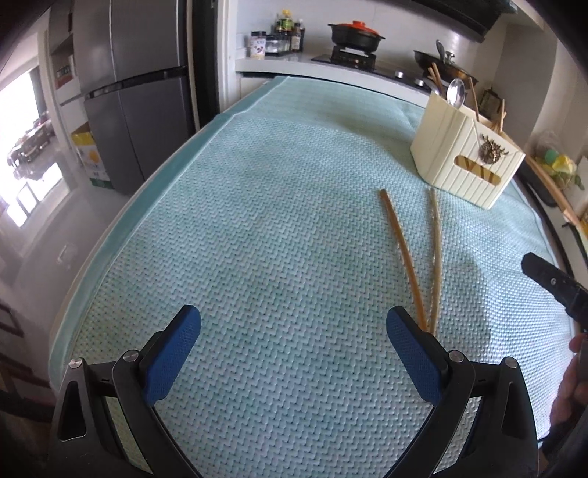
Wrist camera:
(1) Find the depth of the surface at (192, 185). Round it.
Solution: It's 9 inches away.
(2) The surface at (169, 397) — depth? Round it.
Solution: Roughly 4 inches.
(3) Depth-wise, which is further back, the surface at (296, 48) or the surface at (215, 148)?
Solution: The surface at (296, 48).
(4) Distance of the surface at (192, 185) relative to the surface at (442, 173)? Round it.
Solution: 13 inches or so.
